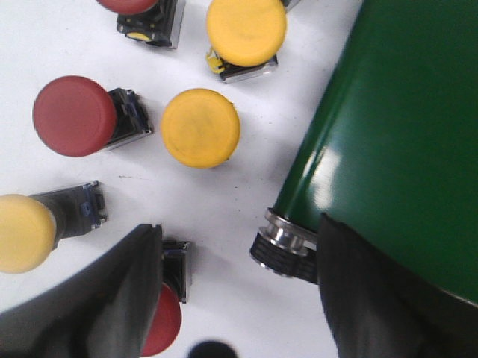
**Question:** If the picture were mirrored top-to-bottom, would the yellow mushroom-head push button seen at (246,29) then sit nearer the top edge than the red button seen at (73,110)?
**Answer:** No.

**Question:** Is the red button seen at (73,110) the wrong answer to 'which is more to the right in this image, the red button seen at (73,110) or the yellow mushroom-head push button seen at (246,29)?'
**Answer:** Yes.

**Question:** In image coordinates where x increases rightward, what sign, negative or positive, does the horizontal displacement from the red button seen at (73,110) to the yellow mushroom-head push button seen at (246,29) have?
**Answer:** Positive.

